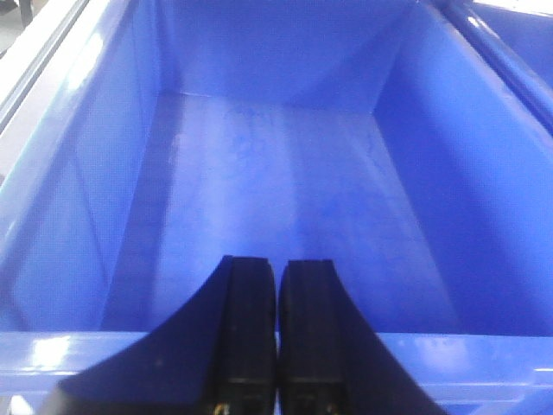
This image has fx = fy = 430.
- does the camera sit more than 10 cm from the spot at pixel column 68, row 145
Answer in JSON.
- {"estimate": true}
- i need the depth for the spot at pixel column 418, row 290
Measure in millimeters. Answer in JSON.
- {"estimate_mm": 407}
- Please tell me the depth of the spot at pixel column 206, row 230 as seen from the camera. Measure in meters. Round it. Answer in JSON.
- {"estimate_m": 0.42}
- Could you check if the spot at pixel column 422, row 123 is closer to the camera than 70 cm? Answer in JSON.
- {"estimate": true}
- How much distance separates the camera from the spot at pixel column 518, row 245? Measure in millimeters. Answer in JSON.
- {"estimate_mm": 327}
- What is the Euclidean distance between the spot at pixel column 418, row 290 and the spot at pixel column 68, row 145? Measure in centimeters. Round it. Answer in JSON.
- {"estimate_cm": 33}
